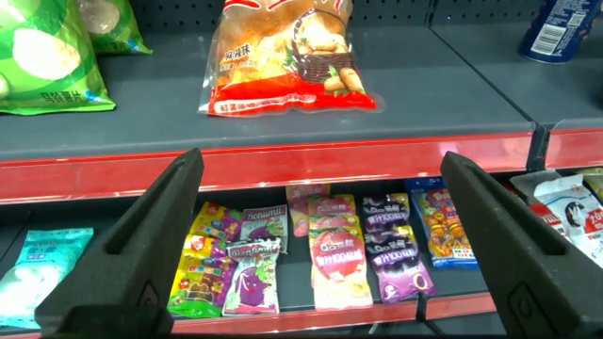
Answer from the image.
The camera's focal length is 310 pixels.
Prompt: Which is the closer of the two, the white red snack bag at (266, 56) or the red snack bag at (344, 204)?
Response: The white red snack bag is nearer.

